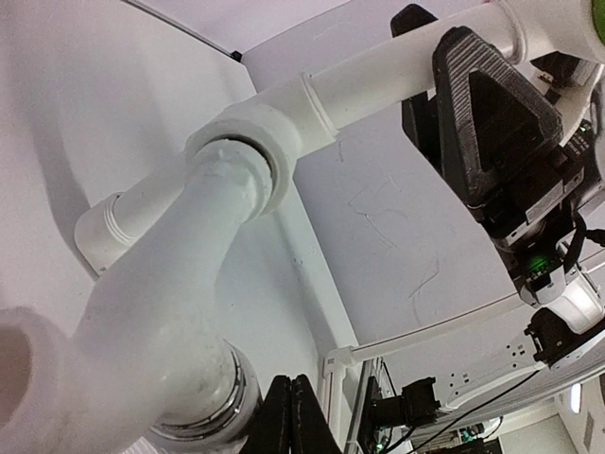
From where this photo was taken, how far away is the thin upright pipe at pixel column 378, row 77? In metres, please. 0.112 meters.
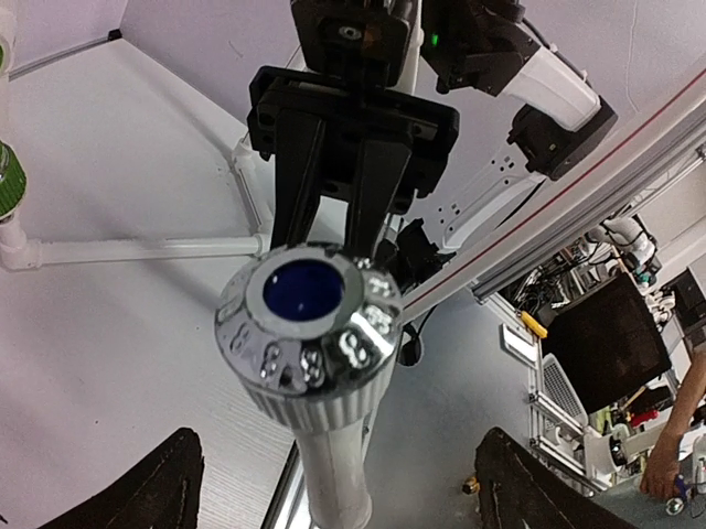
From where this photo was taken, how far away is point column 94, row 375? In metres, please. 0.325 meters.
